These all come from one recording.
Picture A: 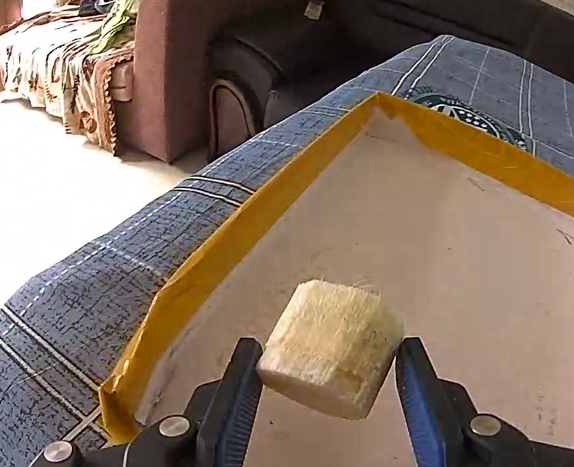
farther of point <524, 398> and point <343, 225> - point <343, 225>
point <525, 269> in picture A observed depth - 24.8cm
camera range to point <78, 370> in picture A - 16.4cm
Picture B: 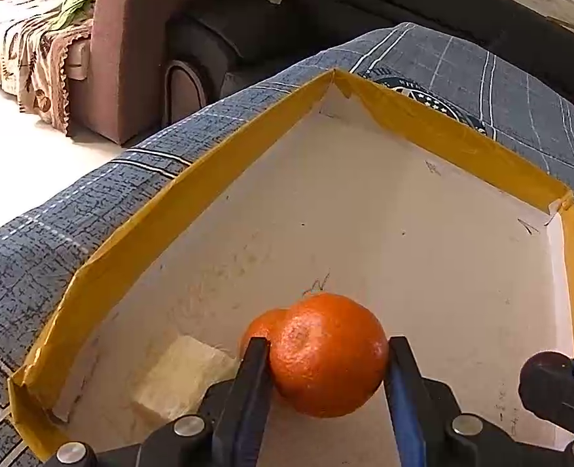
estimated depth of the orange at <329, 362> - 10.0cm
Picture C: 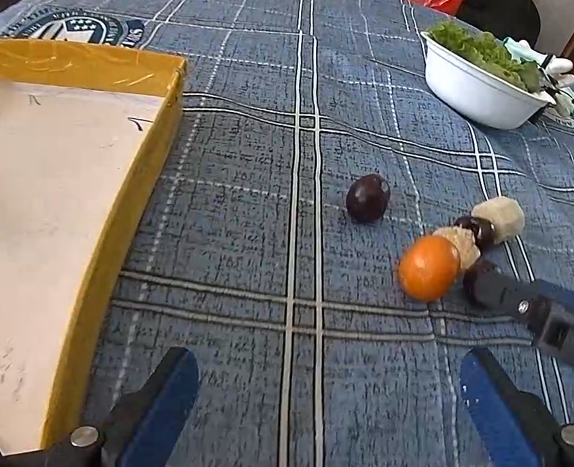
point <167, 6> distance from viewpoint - 39.4cm
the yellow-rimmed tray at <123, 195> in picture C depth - 16.2cm
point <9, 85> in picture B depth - 146.8cm
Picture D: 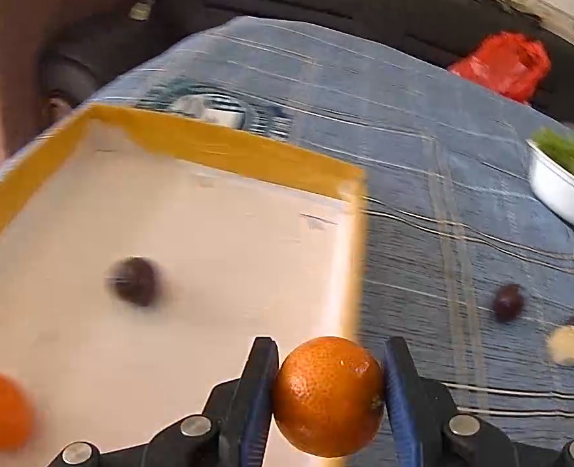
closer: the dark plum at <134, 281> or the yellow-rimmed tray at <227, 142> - the dark plum
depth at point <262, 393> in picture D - 9.2cm
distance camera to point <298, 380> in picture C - 17.2cm
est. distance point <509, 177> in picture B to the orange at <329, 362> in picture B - 27.4cm
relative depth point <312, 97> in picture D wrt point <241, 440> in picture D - 38.9cm
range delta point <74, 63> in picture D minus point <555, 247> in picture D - 73.2cm
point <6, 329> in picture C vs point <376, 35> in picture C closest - point <6, 329> in picture C
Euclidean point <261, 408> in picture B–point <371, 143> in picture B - 25.7cm
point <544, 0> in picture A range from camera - 121.4cm
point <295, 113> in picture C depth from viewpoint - 29.6cm
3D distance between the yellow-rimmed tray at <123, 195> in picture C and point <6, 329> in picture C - 8.5cm
